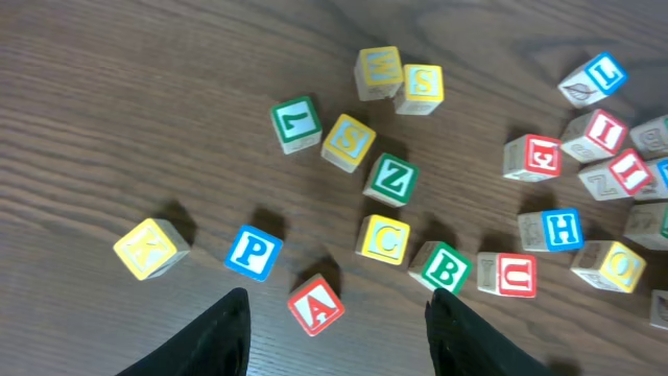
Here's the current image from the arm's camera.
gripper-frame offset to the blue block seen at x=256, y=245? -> 5.4 centimetres to the left, 6.5 centimetres down, 11.9 centimetres forward.
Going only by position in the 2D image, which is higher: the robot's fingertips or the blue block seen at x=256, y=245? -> The blue block seen at x=256, y=245.
